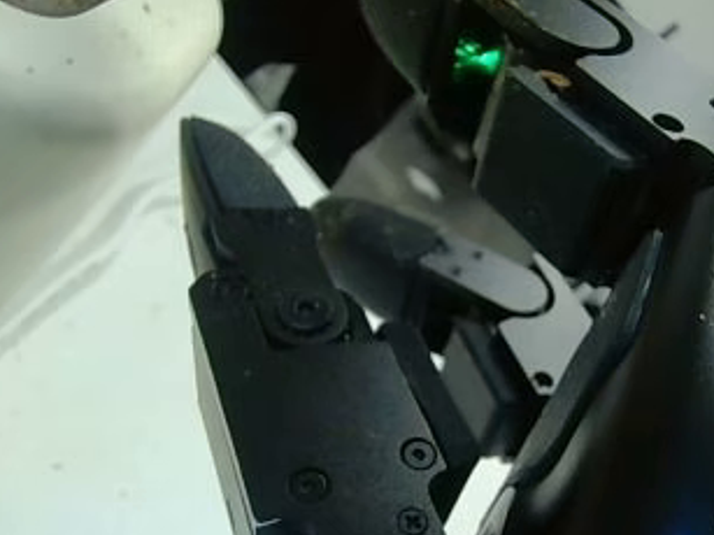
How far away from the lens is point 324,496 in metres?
0.072

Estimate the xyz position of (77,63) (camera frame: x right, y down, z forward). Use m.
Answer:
(-0.043, -0.031, 0.124)

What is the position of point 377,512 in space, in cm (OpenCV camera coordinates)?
(0.2, 2.5, 7.1)

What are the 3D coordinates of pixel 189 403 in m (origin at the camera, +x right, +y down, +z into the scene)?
(-0.074, 0.062, 0.326)

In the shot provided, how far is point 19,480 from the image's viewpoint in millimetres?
251

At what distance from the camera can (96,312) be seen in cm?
32.6

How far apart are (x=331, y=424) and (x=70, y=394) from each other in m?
0.239

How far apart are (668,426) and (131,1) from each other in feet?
0.444

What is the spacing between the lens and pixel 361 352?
0.084m

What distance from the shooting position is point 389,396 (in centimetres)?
8.1

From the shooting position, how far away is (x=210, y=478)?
1.008 ft

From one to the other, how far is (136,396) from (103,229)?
0.306ft

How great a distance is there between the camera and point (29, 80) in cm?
11.4

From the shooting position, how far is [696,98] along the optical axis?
0.091 metres

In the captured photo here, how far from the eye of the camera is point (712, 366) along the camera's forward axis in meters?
0.054
